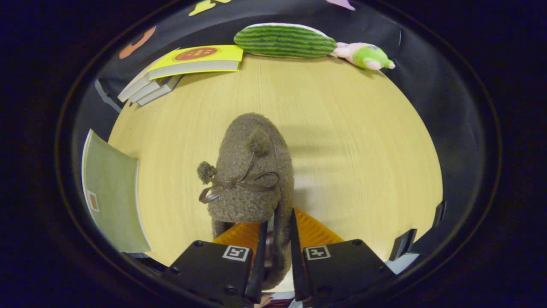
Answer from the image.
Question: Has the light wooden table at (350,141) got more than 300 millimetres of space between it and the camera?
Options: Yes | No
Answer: No

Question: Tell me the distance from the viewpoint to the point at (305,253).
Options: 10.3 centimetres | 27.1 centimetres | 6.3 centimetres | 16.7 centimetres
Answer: 6.3 centimetres

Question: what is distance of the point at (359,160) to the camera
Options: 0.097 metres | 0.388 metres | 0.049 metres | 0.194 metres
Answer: 0.194 metres

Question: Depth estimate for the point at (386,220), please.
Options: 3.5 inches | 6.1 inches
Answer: 6.1 inches

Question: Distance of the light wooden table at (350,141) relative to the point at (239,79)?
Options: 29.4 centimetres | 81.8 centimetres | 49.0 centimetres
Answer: 29.4 centimetres

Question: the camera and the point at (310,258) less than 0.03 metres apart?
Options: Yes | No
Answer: No

